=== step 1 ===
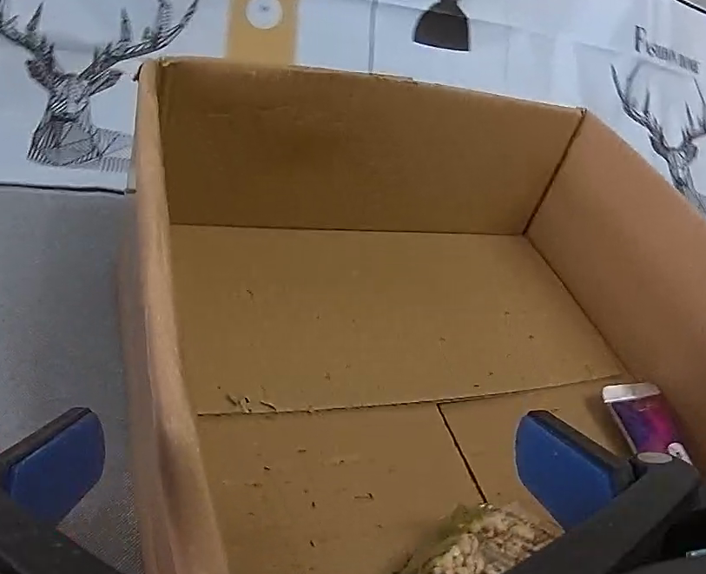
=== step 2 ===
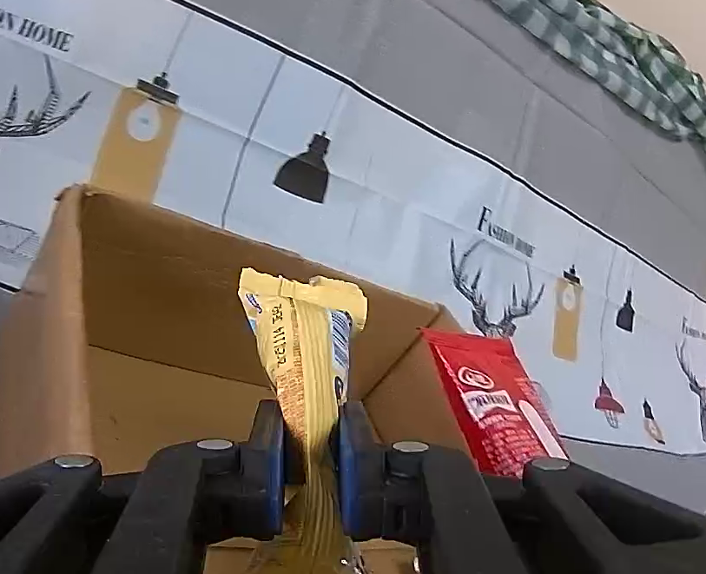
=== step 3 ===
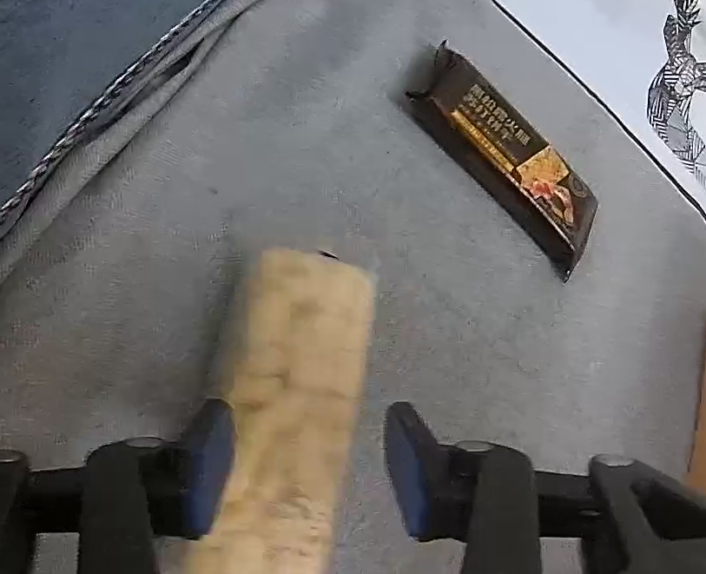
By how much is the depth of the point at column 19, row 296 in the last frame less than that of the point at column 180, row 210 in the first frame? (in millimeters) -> 179 millimetres
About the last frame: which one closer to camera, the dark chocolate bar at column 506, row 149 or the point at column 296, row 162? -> The point at column 296, row 162
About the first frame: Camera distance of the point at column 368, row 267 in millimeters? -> 373 millimetres
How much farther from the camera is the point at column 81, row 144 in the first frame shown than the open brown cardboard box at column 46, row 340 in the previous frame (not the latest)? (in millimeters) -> 207 millimetres
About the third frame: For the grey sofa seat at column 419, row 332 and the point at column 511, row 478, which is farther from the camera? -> The grey sofa seat at column 419, row 332
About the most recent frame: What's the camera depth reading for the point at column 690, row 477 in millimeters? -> 301 millimetres
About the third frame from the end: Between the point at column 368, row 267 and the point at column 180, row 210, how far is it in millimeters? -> 112 millimetres
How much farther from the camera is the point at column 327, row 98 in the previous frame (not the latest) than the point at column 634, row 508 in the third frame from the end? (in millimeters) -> 537 millimetres
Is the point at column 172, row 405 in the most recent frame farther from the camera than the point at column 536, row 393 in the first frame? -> No
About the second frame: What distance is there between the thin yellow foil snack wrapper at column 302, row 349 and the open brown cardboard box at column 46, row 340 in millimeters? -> 140 millimetres
